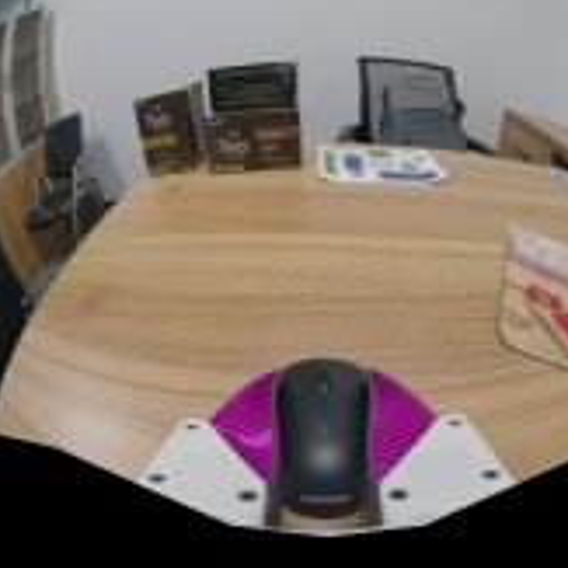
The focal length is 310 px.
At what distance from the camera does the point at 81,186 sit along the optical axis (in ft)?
4.895

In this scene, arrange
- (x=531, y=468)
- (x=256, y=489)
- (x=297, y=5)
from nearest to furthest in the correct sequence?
1. (x=256, y=489)
2. (x=531, y=468)
3. (x=297, y=5)

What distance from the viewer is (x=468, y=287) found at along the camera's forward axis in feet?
0.813

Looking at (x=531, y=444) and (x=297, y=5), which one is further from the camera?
(x=297, y=5)

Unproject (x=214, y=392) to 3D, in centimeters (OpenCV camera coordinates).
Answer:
(-5.1, 7.7, 20.4)

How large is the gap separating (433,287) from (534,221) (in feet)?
0.772

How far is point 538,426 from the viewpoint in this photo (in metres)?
0.142

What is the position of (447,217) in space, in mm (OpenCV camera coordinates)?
(198, -79, 328)

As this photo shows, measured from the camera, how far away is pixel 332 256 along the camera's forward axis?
0.295 meters

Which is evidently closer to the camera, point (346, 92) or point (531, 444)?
point (531, 444)

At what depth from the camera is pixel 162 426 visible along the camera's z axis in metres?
0.185

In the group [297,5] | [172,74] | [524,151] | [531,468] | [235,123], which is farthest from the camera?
[172,74]

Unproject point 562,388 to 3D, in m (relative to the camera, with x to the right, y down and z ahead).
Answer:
(0.218, 0.094, 0.154)

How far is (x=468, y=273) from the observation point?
0.259 metres

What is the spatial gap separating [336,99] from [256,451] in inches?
65.35

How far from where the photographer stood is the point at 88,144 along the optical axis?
5.473ft

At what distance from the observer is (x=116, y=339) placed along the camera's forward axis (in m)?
0.241

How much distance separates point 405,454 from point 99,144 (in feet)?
7.619

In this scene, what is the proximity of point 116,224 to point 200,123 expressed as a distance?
22.5 centimetres

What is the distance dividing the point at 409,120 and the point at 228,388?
1072 mm

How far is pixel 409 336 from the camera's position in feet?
0.725

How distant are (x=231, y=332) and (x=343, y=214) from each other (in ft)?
0.641
